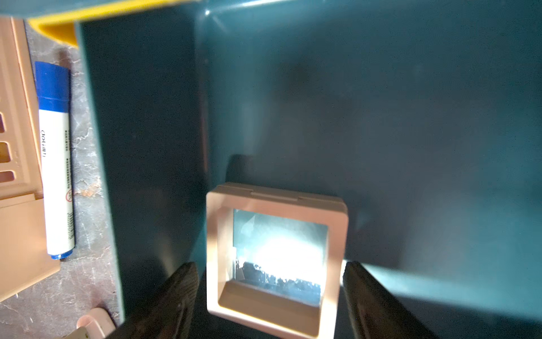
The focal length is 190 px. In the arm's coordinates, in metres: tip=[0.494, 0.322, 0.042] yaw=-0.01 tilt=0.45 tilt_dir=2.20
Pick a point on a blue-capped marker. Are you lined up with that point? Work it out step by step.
Blue-capped marker: at (57, 158)
Where the gripper would land: (278, 250)
Offset right in the picture: about -0.173 m
Offset up in the picture: about 0.048 m
Picture right, in the arm's axes = (cos(yaw), sin(yaw)) = (cos(-0.01), sin(-0.01)) = (1.000, -0.010)
Picture up, in the arm's axes = (-sin(yaw), cos(yaw)) = (0.010, 1.000)
Move = offset right * picture right + offset up * picture up = -0.173 * (1.000, -0.010) + 0.048 * (0.010, 1.000) = (-0.173, 0.050) m
Target = tip + move = (0.494, 0.322) + (-0.173, 0.050) = (0.321, 0.372) m
Length of the move = sqrt((-0.173)^2 + 0.050^2) = 0.180 m
Lined up (within 0.02 m)? 0.180 >= 0.02, so no
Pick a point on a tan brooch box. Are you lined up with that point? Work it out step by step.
Tan brooch box: at (277, 199)
Where the gripper would land: (278, 250)
Offset right in the picture: about 0.004 m
Offset up in the picture: about 0.035 m
Picture right, in the arm's axes = (cos(yaw), sin(yaw)) = (cos(-0.01), sin(-0.01)) = (1.000, -0.010)
Picture up, in the arm's axes = (-sin(yaw), cos(yaw)) = (0.010, 1.000)
Move = offset right * picture right + offset up * picture up = 0.004 * (1.000, -0.010) + 0.035 * (0.010, 1.000) = (0.004, 0.035) m
Target = tip + move = (0.494, 0.322) + (0.004, 0.035) = (0.498, 0.357) m
Length of the move = sqrt(0.004^2 + 0.035^2) = 0.035 m
Lined up (within 0.02 m)? 0.035 >= 0.02, so no
